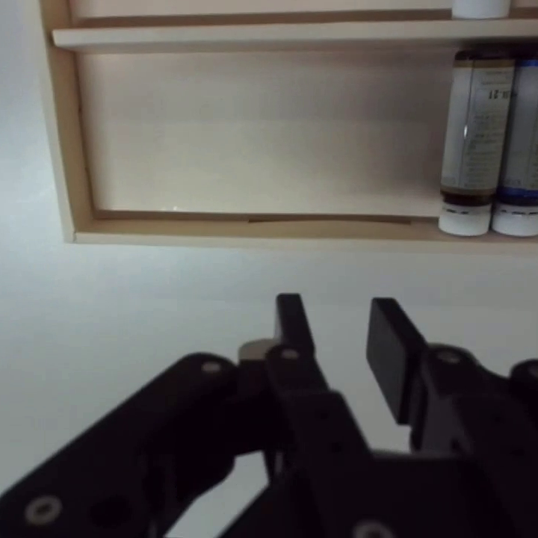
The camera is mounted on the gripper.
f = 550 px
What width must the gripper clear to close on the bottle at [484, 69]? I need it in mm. That'd be about 24 mm.
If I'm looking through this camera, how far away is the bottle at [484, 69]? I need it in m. That's 0.223 m.
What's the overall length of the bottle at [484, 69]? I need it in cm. My estimate is 7.8 cm.
